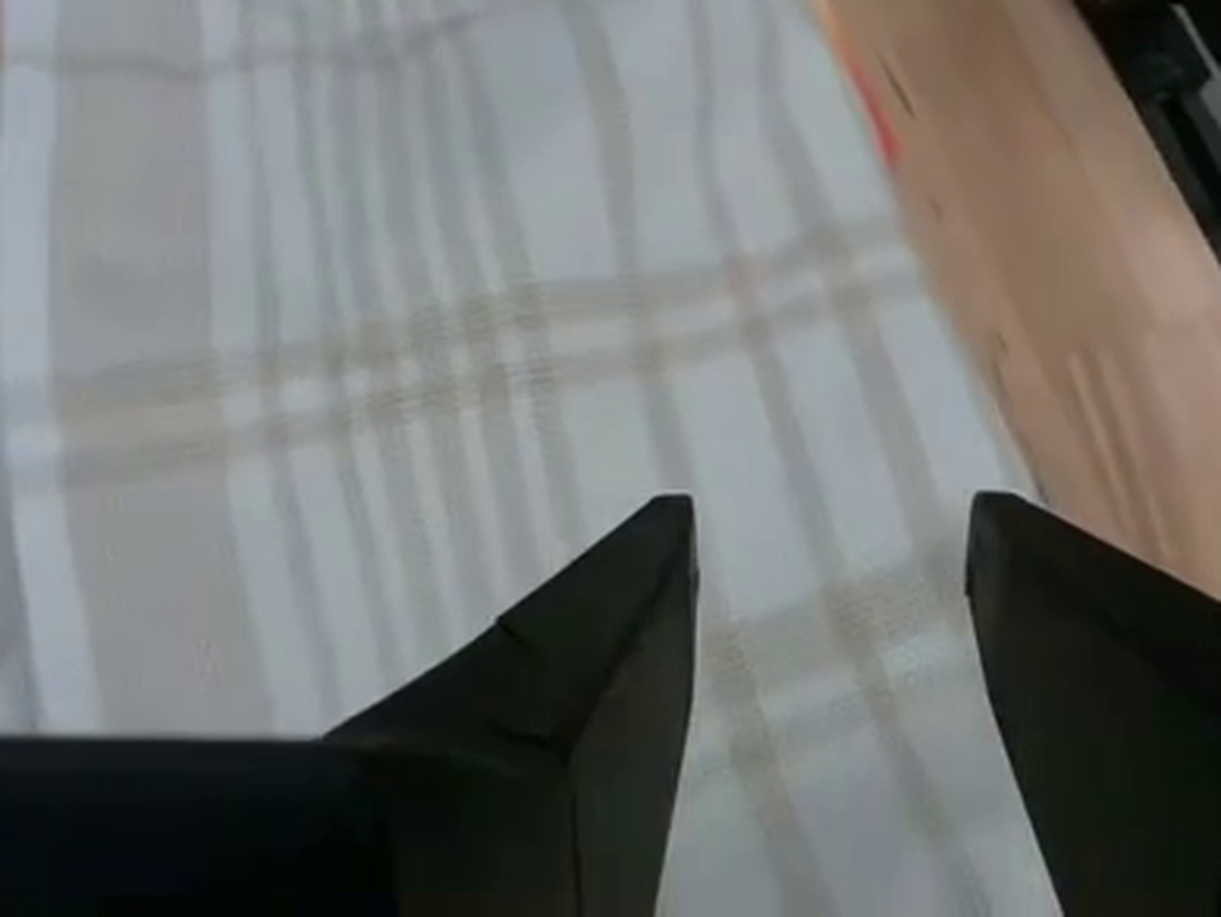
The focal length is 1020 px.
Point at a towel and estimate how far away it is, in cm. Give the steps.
Pixel: (459, 274)
Endpoints: (8, 433), (973, 381)
Apparent size = sqrt((973 - 8)^2 + (433 - 381)^2) = 966 px
True size: about 18.0 cm
Depth = focal length * true size / apparent size = 1020 * 18.0 / 966 = 19.0 cm
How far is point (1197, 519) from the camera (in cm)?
20.9
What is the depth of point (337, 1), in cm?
22.2
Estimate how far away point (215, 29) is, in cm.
20.6
